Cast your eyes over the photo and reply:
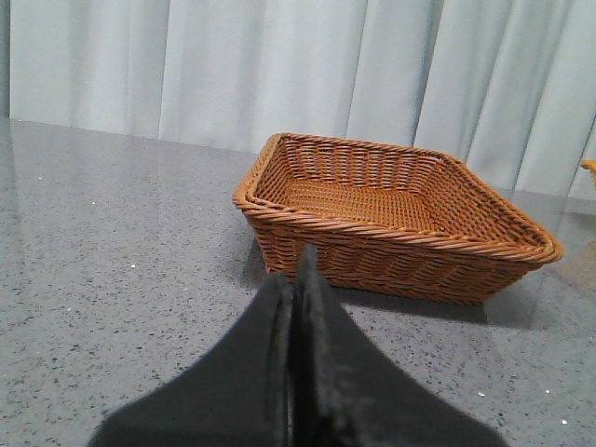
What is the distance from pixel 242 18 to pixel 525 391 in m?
0.646

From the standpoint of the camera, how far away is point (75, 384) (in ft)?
0.753

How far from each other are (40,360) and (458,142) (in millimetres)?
694

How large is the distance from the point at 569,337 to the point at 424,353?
126mm

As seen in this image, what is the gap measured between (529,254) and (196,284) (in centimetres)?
23.3

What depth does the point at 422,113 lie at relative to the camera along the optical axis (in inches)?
29.68

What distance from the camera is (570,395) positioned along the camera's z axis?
10.79 inches

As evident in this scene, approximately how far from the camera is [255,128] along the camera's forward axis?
0.782 meters

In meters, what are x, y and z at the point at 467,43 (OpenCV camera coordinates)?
(0.265, -0.250, 0.720)

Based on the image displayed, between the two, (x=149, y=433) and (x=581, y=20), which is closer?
(x=149, y=433)

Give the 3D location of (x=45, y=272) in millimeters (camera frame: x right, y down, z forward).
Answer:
(-181, 50, 328)

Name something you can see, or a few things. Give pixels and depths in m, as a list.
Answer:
- brown wicker basket (400, 237): 0.305 m

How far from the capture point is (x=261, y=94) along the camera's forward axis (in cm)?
76.2

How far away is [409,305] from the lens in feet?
1.148

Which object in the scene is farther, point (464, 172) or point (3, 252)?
point (464, 172)

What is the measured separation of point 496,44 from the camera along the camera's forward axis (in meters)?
0.724

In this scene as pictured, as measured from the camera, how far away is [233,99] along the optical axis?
76.6 centimetres

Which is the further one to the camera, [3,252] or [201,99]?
[201,99]
